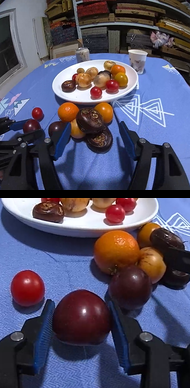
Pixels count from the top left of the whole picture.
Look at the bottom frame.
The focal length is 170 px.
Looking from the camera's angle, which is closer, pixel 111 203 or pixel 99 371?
pixel 99 371

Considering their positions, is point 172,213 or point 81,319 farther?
point 172,213

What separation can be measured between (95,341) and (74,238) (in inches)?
5.60

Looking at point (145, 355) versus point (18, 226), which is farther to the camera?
point (18, 226)

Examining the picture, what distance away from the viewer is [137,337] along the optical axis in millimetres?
82

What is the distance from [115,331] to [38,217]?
16.5 cm

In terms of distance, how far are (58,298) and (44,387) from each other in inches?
3.17

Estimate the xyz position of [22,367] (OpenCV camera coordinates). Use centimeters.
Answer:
(-3.1, 3.5, 6.6)

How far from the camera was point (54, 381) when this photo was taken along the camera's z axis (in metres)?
0.115

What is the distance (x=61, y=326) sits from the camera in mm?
101

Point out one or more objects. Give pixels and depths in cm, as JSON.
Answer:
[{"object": "dark red plum", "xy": [82, 320], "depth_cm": 10.0}]

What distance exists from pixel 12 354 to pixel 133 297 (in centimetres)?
10.0

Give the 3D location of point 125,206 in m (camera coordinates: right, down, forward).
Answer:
(0.049, -0.128, 0.231)

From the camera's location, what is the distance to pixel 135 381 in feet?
0.402

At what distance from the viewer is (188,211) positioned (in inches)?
12.06

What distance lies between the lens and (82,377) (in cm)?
12.0

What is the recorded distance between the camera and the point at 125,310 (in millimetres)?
158

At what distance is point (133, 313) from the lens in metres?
0.158
